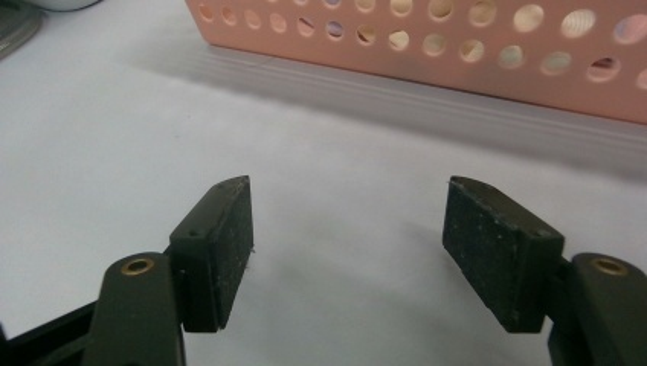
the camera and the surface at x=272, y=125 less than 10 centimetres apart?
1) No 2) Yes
1)

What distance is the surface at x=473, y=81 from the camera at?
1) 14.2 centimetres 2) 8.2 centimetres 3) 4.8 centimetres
1)

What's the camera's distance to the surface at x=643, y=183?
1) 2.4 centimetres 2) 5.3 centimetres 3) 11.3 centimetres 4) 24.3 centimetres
3)

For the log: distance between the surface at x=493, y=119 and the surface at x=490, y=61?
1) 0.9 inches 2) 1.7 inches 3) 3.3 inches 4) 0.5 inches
1)

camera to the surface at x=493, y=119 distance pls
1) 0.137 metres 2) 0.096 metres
1)

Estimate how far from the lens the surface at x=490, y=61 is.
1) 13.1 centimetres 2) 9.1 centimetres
1)

